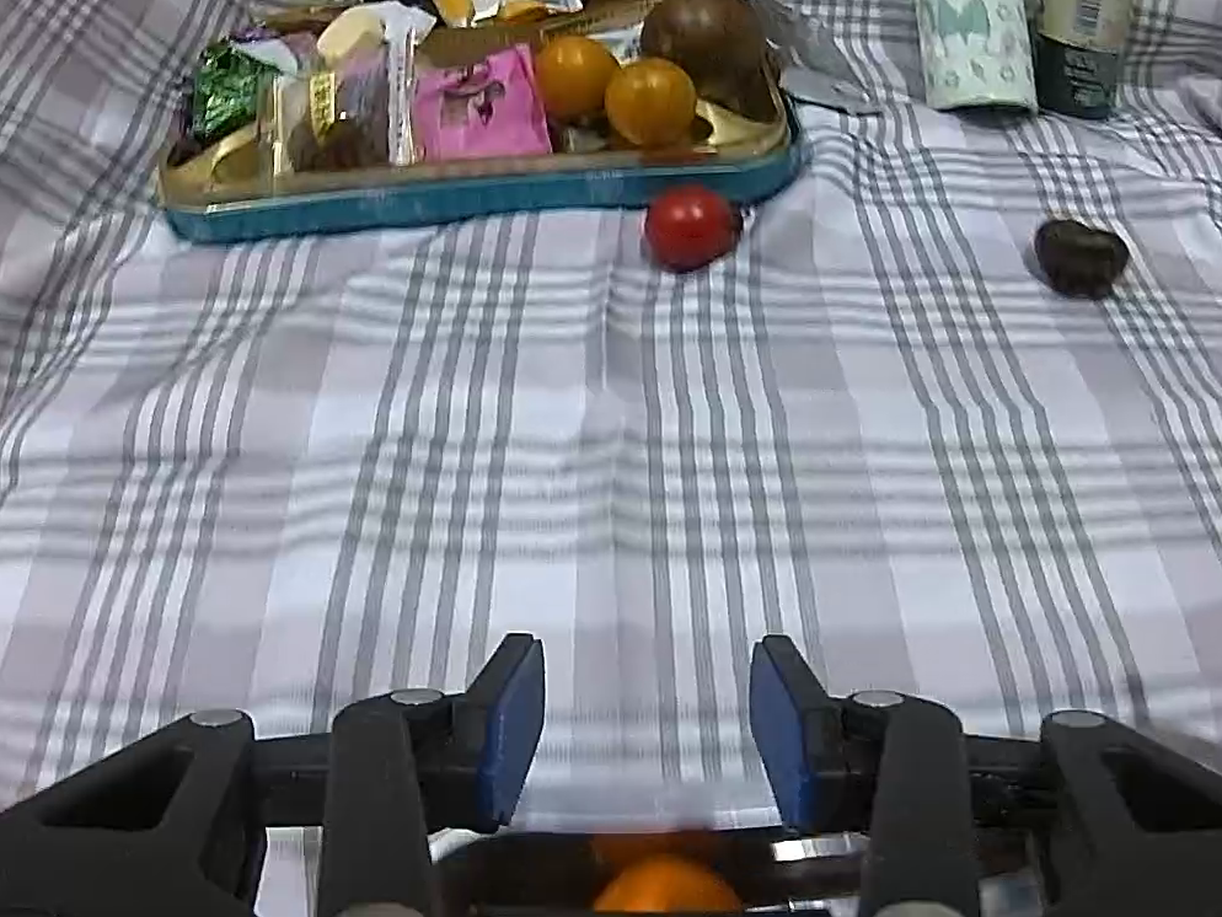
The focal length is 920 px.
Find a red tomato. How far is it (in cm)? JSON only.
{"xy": [689, 226], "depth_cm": 36.2}
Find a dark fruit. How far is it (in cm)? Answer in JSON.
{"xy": [1082, 253], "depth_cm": 35.7}
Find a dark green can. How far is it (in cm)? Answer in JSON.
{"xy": [1082, 38], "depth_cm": 45.7}
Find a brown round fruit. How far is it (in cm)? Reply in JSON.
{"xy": [703, 32], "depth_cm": 40.4}
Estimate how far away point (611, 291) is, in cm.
36.4
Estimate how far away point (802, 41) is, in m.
0.48
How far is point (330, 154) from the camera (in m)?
0.38
